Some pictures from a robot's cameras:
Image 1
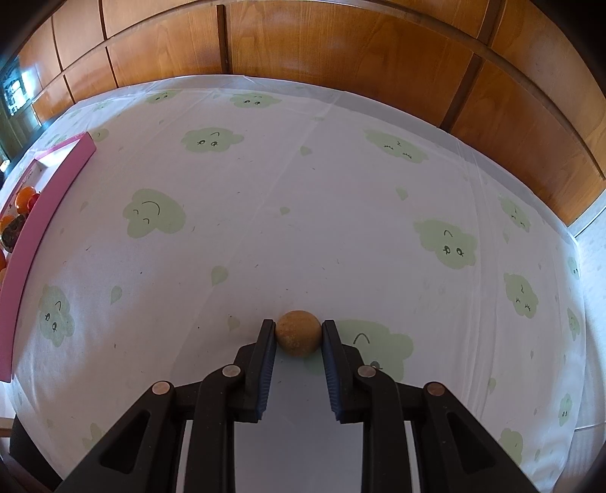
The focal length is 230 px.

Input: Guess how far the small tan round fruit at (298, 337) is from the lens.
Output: 10.9 cm
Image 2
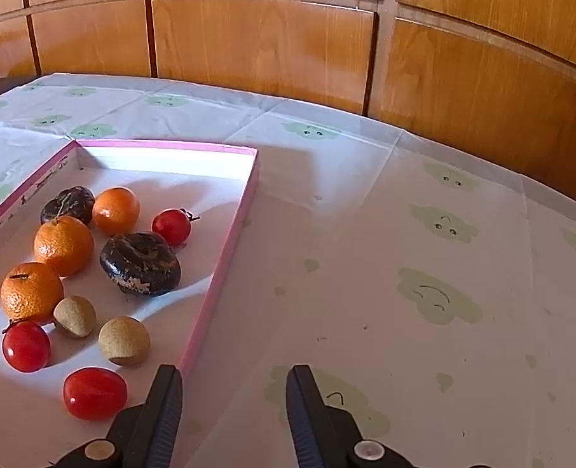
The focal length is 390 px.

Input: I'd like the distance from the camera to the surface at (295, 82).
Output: 53.9 cm
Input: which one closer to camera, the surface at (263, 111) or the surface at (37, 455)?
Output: the surface at (37, 455)
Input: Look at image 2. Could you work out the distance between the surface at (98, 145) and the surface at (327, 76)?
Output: 32.7 cm
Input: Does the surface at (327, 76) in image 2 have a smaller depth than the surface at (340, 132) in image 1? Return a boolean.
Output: false
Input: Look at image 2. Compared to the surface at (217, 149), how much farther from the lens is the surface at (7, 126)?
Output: 12.5 cm
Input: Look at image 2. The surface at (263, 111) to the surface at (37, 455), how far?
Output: 44.0 cm
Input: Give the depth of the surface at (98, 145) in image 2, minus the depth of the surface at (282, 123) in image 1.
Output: 12.7 cm
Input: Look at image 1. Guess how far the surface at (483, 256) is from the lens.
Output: 15.7 cm
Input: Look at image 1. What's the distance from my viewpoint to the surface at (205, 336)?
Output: 11.7 cm
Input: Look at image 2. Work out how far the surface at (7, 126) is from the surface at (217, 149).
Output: 37.7 cm
